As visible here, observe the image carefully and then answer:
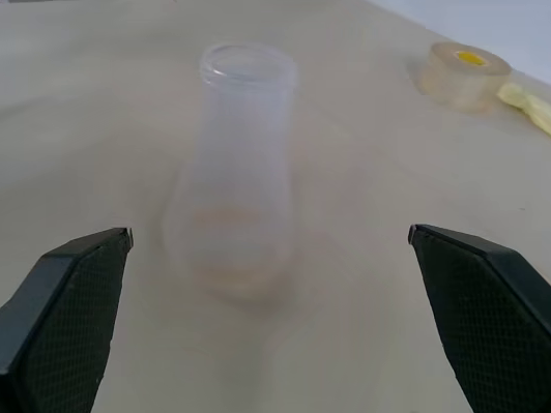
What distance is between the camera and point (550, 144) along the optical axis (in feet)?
1.549

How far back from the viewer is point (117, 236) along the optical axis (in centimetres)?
9.4

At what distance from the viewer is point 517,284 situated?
70mm

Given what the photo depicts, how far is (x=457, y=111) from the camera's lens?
502mm

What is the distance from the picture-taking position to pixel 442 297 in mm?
90

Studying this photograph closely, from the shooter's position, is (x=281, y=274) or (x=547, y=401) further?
(x=281, y=274)

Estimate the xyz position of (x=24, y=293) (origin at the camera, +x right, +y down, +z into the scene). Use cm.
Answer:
(-4.1, 1.4, 6.4)

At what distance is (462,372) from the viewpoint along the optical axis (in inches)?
3.17

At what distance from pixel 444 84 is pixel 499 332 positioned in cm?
50.2

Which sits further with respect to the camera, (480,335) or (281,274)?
(281,274)

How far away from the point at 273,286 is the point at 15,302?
7.97 inches

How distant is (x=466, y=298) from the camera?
80 millimetres

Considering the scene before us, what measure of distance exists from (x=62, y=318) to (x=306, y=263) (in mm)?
217

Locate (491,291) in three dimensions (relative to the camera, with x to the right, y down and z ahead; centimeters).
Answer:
(3.7, 1.5, 7.2)

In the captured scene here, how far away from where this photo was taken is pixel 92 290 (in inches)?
2.95

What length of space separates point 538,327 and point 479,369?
17mm

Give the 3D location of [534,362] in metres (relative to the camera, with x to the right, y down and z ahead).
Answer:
(0.039, 0.024, 0.062)

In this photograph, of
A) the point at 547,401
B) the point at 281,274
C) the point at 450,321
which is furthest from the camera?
the point at 281,274

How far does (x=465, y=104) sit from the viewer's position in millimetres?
512

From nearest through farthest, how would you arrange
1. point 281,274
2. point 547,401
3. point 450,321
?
point 547,401
point 450,321
point 281,274

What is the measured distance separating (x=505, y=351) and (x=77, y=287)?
73mm

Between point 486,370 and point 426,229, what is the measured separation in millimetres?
36
